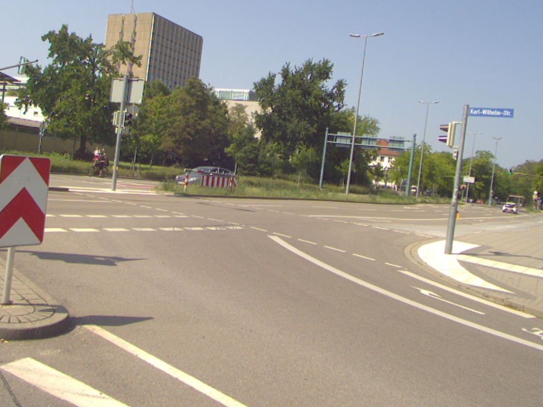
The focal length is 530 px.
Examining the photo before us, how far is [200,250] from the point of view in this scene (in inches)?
365

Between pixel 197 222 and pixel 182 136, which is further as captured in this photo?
pixel 182 136

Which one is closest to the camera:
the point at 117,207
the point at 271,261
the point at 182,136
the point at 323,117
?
the point at 271,261

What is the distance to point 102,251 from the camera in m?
7.89

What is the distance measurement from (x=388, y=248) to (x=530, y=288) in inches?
132

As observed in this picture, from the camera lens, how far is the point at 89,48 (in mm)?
43855

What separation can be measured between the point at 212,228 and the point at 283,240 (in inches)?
64.5

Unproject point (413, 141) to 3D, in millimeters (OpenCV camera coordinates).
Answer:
(16445, -7056, 64719)

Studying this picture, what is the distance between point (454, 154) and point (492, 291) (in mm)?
4350

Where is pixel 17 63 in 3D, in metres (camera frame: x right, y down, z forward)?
(-13.19, -6.99, 25.70)

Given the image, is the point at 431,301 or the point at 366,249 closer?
the point at 431,301

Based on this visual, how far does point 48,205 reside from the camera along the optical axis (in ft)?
15.2

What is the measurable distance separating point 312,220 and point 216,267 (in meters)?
9.56

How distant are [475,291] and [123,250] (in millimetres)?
6229

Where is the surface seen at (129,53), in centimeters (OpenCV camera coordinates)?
(-1326, -1338, 4722)

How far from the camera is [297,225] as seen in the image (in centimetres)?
1505

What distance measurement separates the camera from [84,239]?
329 inches

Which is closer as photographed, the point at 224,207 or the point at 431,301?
the point at 431,301

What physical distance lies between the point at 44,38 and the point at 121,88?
3117 centimetres

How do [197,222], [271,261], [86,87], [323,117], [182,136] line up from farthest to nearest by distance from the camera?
[323,117], [182,136], [86,87], [197,222], [271,261]

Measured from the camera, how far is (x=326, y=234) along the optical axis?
13.9 m

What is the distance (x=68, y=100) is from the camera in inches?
1677

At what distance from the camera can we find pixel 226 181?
26284 mm
